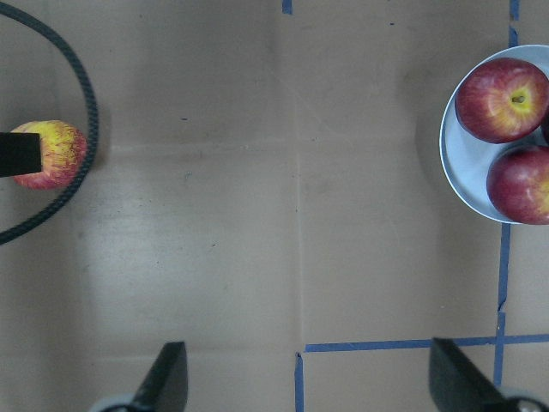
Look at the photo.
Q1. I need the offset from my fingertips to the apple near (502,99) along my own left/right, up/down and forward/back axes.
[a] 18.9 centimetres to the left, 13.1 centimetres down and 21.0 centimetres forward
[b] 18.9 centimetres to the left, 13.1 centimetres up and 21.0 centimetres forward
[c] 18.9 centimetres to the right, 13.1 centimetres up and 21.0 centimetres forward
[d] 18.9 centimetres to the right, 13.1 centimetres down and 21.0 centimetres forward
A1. c

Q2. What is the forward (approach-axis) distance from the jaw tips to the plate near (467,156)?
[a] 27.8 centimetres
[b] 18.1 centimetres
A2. a

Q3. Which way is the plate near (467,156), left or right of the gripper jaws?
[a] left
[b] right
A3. b

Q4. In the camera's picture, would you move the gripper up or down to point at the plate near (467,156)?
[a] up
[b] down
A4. a

